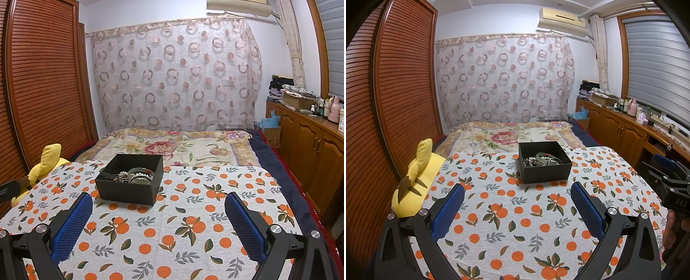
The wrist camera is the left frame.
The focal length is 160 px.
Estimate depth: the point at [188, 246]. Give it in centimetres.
22.3

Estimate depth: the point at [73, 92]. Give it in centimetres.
112.3

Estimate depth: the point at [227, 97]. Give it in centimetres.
203.3

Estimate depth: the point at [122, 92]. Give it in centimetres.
215.8

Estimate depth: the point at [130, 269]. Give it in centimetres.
18.2

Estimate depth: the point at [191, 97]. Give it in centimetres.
210.4

